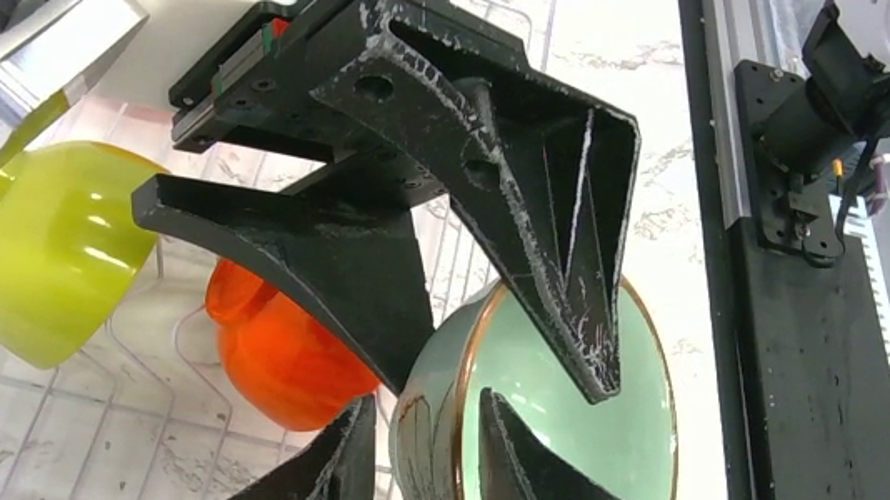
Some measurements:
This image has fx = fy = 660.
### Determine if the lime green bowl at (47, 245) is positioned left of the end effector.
Yes

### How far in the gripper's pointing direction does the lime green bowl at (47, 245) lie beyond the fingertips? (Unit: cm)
11.5

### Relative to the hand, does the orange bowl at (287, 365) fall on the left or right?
left

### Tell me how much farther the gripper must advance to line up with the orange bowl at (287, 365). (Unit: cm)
8.5

